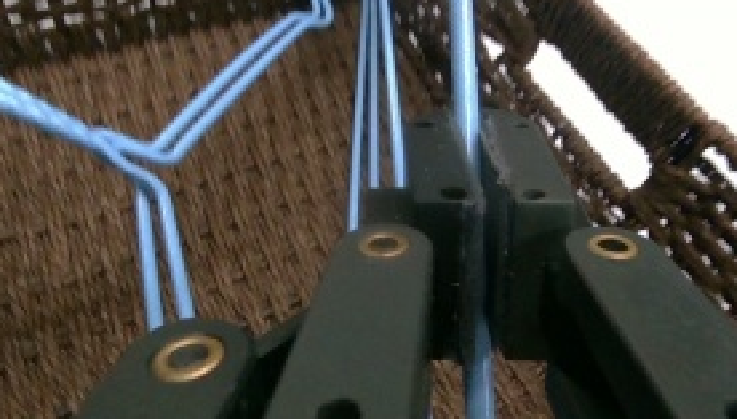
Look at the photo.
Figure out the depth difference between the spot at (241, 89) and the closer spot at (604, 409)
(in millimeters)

around 166 mm

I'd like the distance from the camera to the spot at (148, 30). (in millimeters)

around 323 mm

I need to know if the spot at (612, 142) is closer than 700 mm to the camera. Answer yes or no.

yes

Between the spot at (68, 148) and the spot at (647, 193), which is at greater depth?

the spot at (68, 148)

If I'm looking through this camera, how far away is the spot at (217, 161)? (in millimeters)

around 284 mm

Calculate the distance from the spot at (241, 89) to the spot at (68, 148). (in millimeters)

around 94 mm

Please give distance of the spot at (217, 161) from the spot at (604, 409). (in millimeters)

around 238 mm

